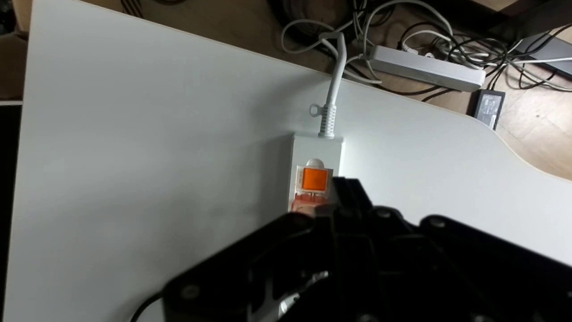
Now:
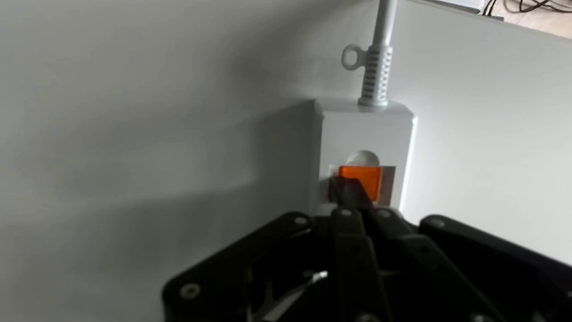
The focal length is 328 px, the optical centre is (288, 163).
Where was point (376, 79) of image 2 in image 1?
[326, 122]
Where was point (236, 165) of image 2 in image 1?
[248, 169]
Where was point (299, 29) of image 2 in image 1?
[289, 93]
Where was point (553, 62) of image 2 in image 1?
[434, 119]
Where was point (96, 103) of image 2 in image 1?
[174, 127]
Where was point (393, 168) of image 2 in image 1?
[332, 170]
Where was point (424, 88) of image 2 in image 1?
[359, 130]
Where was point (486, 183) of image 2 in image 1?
[403, 192]
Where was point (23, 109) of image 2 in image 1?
[134, 128]
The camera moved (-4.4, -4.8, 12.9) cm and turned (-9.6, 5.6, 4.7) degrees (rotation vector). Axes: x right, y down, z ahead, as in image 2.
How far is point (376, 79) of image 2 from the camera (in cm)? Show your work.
Same point in image 1: (326, 122)
Lens distortion: small
Without the rotation = (326, 122) rotated by (9.6, -5.6, -4.7) degrees = (289, 63)
Parallax in x = 289 - 376 = -87 px
Pixels from centre = 289 - 288 = 1 px
Depth = (focal length * move right - pixels from centre * move ahead) / parallax = (328 * (-4.4) - 1 * 12.9) / (-87) = (-1443.2 - 12.9) / (-87) = -1456.1 / (-87) = 16.7 cm
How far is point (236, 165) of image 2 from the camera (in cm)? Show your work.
Same point in image 1: (248, 169)
Lens distortion: small
Without the rotation = (248, 169) rotated by (9.6, -5.6, -4.7) degrees = (213, 118)
Parallax in y = 118 - 165 = -47 px
Pixels from centre = 118 - 163 = -45 px
Depth = (focal length * move down - pixels from centre * move ahead) / parallax = (328 * (-4.8) - (-45) * 12.9) / (-47) = (-1574.4 - (-580.5)) / (-47) = -993.9 / (-47) = 21.1 cm
